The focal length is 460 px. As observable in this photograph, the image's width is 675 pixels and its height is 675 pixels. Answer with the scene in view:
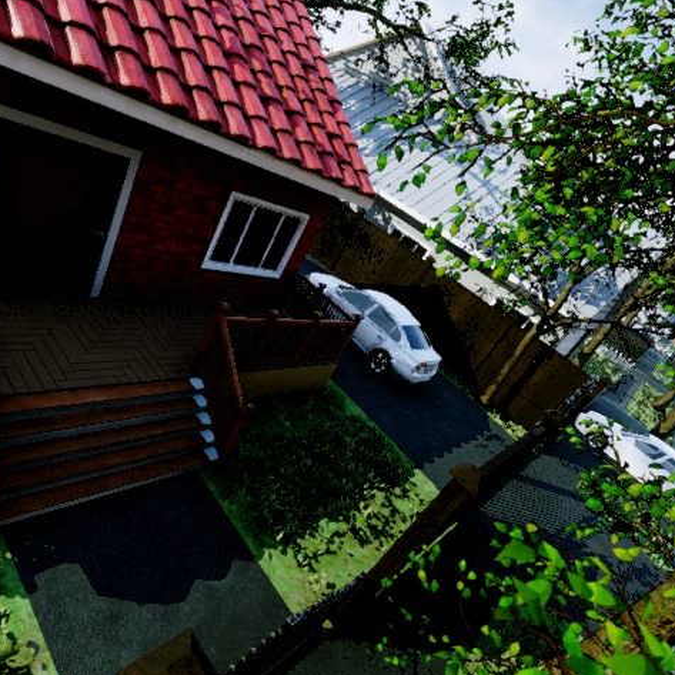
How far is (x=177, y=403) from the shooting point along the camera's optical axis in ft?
19.5

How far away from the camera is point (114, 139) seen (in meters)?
5.71

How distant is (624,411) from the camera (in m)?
24.8

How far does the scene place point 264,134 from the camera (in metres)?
6.57

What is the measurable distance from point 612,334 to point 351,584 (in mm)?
53183

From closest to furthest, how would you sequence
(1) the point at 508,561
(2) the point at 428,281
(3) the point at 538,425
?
(1) the point at 508,561
(3) the point at 538,425
(2) the point at 428,281

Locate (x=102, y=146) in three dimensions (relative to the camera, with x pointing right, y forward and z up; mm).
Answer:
(-2899, 5612, 2324)

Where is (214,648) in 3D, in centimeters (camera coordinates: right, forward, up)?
(-121, 418, -306)

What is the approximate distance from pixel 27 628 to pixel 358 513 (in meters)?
4.57

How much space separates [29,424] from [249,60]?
6085 mm

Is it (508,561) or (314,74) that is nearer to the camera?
(508,561)

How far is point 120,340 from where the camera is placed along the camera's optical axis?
615cm

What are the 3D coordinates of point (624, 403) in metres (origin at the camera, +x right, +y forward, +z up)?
(16.20, 26.94, -3.85)

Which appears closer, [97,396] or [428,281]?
[97,396]

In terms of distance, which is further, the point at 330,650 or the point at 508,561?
the point at 330,650

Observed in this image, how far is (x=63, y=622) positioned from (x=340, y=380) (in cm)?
733

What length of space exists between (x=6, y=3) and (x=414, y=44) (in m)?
20.8

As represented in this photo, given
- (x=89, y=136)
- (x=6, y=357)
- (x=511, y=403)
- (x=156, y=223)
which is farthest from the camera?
(x=511, y=403)

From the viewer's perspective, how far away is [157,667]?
1.57m

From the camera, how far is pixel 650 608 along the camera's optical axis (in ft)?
2.56

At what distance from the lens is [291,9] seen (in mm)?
9205

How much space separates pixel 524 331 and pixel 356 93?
48.3 feet

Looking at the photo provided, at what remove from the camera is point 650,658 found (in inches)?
21.8
